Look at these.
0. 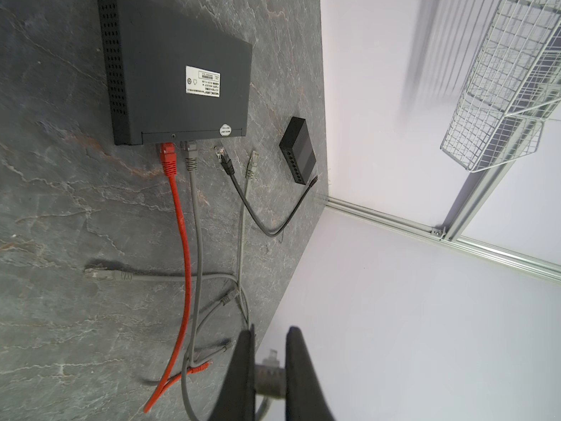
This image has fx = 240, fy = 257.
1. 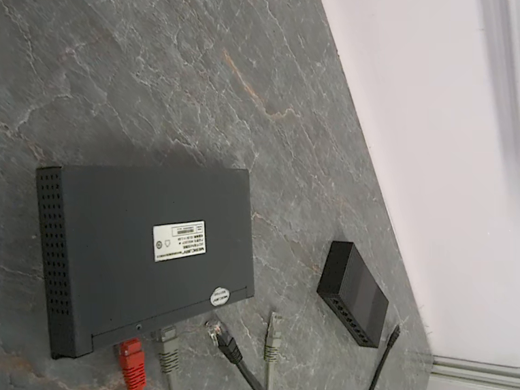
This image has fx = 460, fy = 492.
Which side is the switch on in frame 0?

left

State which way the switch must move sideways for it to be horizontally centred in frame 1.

right

